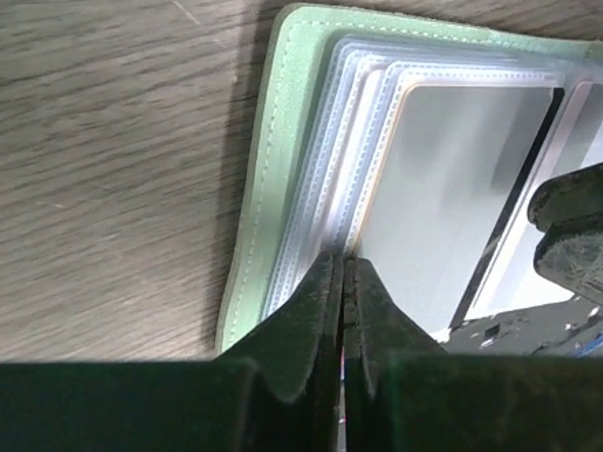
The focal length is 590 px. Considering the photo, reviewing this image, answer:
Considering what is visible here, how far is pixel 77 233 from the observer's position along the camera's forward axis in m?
0.131

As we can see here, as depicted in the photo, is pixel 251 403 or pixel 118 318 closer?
pixel 251 403

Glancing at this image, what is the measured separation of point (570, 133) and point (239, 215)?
107mm

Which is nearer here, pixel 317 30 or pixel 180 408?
pixel 180 408

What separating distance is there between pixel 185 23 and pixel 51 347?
0.267 ft

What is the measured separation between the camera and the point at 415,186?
0.160 metres

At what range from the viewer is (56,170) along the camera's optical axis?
0.121 metres

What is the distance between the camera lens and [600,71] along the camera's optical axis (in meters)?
0.167

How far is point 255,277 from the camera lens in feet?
0.508

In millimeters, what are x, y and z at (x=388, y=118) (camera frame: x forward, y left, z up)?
(138, -21, 25)

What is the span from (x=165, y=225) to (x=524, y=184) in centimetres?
11.2

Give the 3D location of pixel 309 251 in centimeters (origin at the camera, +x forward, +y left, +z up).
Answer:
(15.3, -0.2, -0.6)

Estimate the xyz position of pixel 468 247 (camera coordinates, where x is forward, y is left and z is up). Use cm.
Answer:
(19.0, -5.4, -0.7)

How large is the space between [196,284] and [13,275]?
0.042 meters

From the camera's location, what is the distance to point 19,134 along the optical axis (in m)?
0.114

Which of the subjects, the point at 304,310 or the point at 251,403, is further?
the point at 304,310

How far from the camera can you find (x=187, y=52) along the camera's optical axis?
119 mm

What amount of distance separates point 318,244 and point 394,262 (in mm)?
33

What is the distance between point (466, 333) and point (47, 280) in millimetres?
151

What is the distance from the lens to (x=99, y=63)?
113 mm

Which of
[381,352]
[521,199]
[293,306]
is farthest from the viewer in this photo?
[521,199]

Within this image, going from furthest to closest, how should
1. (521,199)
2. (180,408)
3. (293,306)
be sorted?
(521,199) > (293,306) > (180,408)

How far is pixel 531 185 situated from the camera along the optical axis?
18.5 cm
